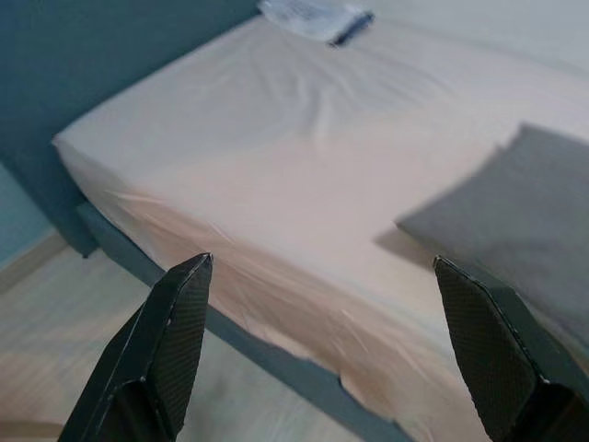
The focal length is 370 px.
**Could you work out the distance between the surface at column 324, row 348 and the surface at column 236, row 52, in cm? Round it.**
Around 70cm

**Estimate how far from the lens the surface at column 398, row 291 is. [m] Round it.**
Around 0.43m

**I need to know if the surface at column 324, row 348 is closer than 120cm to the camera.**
Yes

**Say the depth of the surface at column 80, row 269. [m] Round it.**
Around 0.94m

